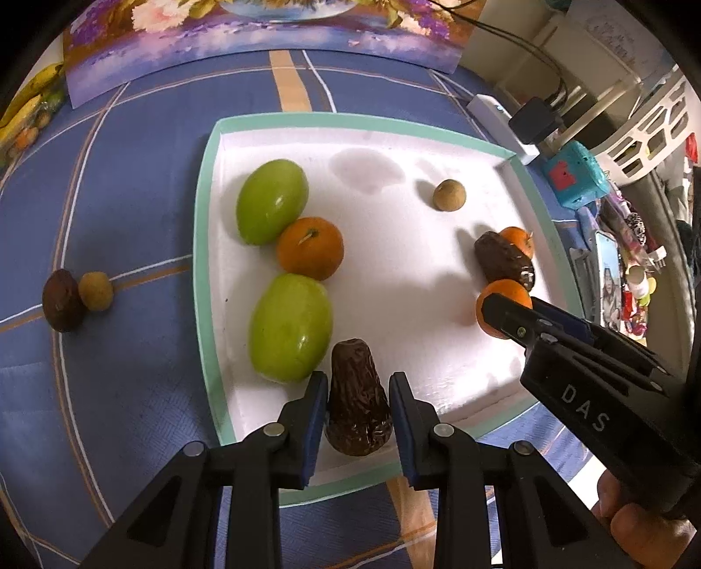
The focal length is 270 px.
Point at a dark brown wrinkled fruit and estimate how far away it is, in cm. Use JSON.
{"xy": [359, 419], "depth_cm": 10.6}
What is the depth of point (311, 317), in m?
0.114
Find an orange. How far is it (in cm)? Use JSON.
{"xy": [310, 247], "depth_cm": 12.9}
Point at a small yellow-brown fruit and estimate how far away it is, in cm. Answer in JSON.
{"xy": [449, 196], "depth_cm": 18.1}
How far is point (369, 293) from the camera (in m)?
0.163
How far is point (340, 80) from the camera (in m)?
0.213
